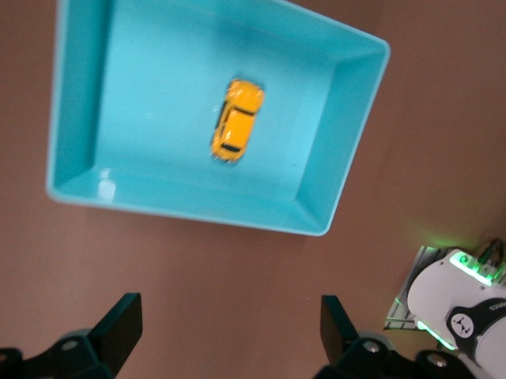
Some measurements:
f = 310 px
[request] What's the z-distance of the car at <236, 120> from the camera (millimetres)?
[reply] 389 millimetres
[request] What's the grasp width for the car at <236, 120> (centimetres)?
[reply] 4.5 centimetres
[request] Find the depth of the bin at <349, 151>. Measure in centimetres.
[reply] 38.1 centimetres
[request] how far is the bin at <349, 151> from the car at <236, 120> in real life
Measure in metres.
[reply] 0.146 metres
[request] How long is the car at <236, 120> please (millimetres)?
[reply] 106 millimetres
